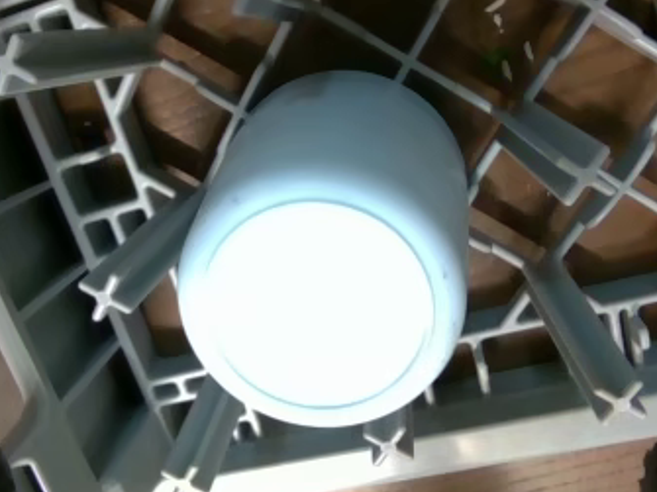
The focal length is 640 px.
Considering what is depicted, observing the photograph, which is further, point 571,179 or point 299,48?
point 299,48

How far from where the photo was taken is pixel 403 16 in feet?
0.676

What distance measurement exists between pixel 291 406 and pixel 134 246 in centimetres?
6.1

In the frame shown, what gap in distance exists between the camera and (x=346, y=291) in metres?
0.119

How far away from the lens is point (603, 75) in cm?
20.8

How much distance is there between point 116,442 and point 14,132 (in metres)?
0.114

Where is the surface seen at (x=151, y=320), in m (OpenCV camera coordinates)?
(-0.070, 0.029, 0.248)

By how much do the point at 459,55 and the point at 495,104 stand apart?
25 millimetres

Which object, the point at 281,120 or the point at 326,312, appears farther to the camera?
the point at 281,120

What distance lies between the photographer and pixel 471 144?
21.2 centimetres

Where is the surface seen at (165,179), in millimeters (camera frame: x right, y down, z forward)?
(-56, -23, 218)

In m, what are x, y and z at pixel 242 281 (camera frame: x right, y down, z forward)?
(-0.017, 0.007, 0.121)

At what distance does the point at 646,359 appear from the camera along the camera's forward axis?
0.736 ft

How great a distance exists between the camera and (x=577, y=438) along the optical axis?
216mm

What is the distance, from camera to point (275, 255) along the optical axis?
0.118 m

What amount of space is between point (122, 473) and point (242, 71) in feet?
0.467

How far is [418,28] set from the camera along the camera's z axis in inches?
8.13

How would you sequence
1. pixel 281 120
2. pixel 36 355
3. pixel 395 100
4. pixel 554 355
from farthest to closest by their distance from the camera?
1. pixel 554 355
2. pixel 36 355
3. pixel 395 100
4. pixel 281 120

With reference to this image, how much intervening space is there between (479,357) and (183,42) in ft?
0.488

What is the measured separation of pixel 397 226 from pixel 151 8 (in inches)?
5.60

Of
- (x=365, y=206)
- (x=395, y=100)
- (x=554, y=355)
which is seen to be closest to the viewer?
(x=365, y=206)

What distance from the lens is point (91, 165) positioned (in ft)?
0.734
